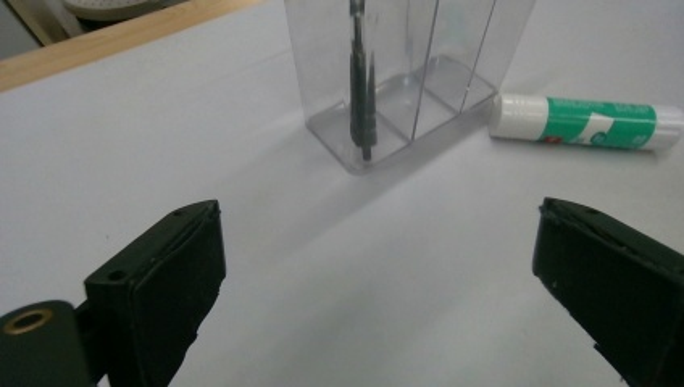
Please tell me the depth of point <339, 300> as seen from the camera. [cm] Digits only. 16.2
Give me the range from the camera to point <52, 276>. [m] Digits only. 0.174
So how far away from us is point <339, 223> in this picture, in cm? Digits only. 18.5
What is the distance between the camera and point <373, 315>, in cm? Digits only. 15.7
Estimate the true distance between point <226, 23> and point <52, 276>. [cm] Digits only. 23.8
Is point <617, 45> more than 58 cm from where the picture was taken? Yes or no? no
